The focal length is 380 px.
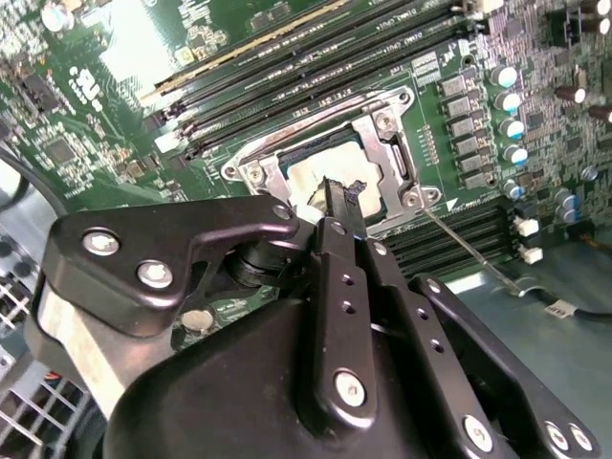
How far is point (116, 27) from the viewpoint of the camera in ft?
0.54

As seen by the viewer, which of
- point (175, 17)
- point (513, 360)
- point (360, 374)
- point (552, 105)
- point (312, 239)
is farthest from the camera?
point (552, 105)

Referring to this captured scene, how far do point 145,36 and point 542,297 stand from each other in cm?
23.8

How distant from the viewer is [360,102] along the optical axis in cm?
18.0

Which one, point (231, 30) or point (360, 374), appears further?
point (231, 30)

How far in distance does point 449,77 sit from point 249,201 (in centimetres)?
12.2

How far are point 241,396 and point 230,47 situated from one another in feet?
0.50

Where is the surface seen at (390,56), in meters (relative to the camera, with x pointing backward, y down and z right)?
(-0.170, -0.077, 0.039)

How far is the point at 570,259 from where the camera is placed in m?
0.21

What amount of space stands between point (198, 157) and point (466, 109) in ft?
0.44

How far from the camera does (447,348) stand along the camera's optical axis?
84 mm

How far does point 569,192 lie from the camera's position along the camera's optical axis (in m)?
0.21

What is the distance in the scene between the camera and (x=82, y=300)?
2.70 inches

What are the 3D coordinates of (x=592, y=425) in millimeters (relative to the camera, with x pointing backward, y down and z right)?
(-150, 79, 115)

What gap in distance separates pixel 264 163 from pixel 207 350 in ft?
0.44

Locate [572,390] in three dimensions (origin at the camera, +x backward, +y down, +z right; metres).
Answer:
(-0.163, 0.071, 0.116)

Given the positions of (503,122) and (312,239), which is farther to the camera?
(503,122)

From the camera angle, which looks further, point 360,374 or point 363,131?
point 363,131

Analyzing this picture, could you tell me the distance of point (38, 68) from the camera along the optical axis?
0.561 ft

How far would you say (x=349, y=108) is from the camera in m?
0.18

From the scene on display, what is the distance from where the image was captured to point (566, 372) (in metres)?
0.17

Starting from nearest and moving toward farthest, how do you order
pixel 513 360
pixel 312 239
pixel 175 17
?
pixel 513 360, pixel 312 239, pixel 175 17

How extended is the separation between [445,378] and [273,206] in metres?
0.07
